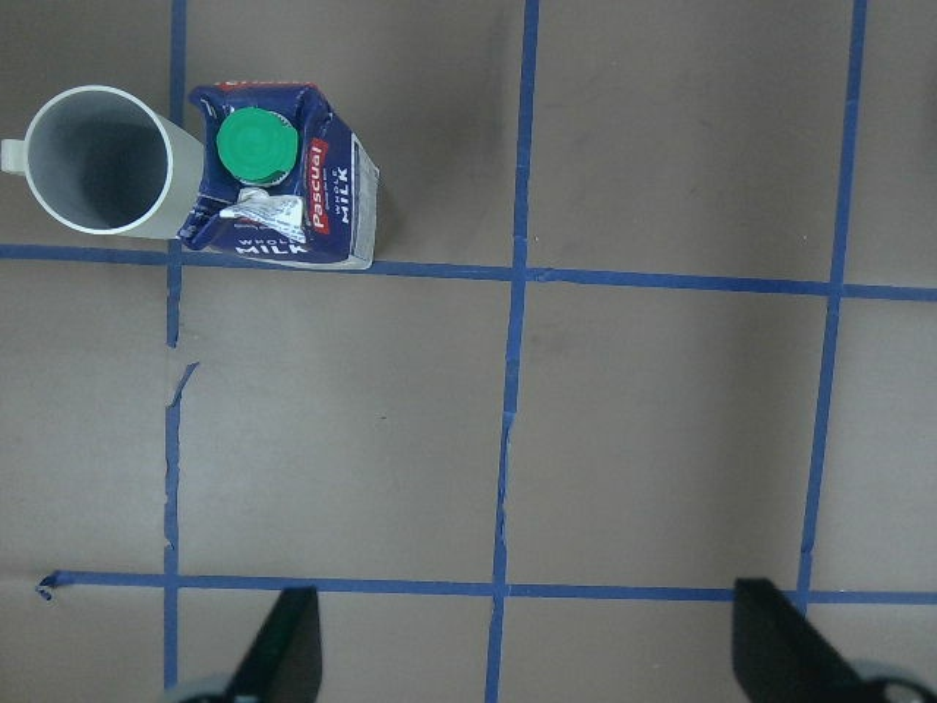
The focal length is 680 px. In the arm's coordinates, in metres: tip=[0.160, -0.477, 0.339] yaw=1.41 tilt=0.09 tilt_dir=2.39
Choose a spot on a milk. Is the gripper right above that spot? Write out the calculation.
Milk: pixel (284, 199)
Where the gripper would land: (467, 411)
Error right in the picture ≈ -0.084 m
Error up in the picture ≈ 0.120 m
Picture right, in the arm's axes = (cos(yaw), sin(yaw)) = (cos(1.41), sin(1.41)) = (0.160, 0.987)
Picture up, in the arm's axes = (-sin(yaw), cos(yaw)) = (-0.987, 0.160)
Move = error right * picture right + error up * picture up = -0.084 * (0.160, 0.987) + 0.120 * (-0.987, 0.160) = (-0.132, -0.064) m
Goal = tip + move = (0.160, -0.477) + (-0.132, -0.064) = (0.028, -0.541) m
Distance to move = sqrt((-0.132)^2 + (-0.064)^2) = 0.147 m
Lined up (within 0.02 m)? 0.147 >= 0.02, so no
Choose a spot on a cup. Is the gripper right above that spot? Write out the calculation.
Cup: pixel (98, 157)
Where the gripper would land: (467, 411)
Error right in the picture ≈ -0.242 m
Error up in the picture ≈ 0.181 m
Picture right, in the arm's axes = (cos(yaw), sin(yaw)) = (cos(1.41), sin(1.41)) = (0.160, 0.987)
Picture up, in the arm's axes = (-sin(yaw), cos(yaw)) = (-0.987, 0.160)
Move = error right * picture right + error up * picture up = -0.242 * (0.160, 0.987) + 0.181 * (-0.987, 0.160) = (-0.217, -0.210) m
Goal = tip + move = (0.160, -0.477) + (-0.217, -0.210) = (-0.057, -0.687) m
Distance to move = sqrt((-0.217)^2 + (-0.210)^2) = 0.302 m
Lined up (within 0.02 m)? 0.302 >= 0.02, so no
